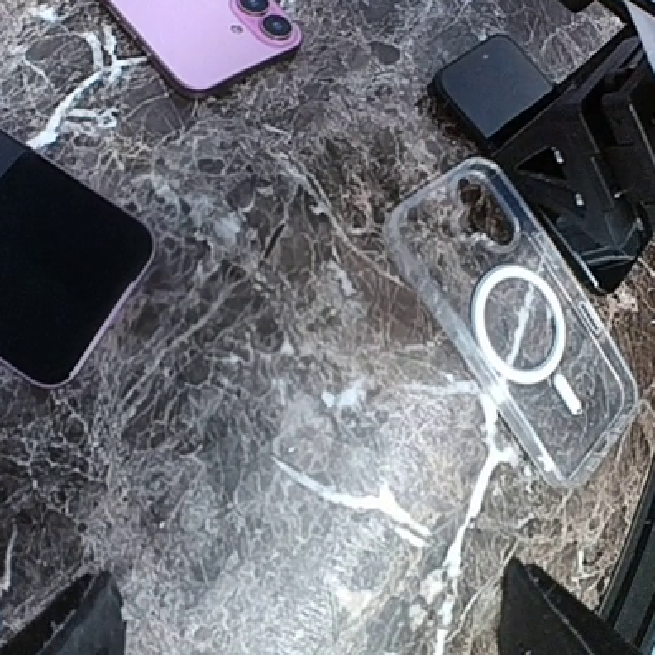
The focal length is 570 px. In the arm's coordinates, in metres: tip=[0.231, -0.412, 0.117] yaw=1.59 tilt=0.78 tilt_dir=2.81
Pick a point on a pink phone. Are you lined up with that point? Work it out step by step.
Pink phone: pixel (197, 12)
Spot straight below the gripper: (216, 543)
Gap right in the image ≈ -0.021 m
Gap up in the image ≈ 0.223 m
Image right, in the arm's axes = (cos(yaw), sin(yaw)) = (cos(1.59), sin(1.59)) = (-0.019, 1.000)
Image up, in the arm's axes = (-sin(yaw), cos(yaw)) = (-1.000, -0.019)
Move = gap right × image right + gap up × image up = -0.021 × (-0.019, 1.000) + 0.223 × (-1.000, -0.019) = (-0.223, -0.025) m
Goal = tip + move = (0.231, -0.412) + (-0.223, -0.025) = (0.008, -0.437) m
Distance to move = √((-0.223)² + (-0.025)²) = 0.224 m
Lined up (within 0.02 m)? 0.224 ≥ 0.02, so no
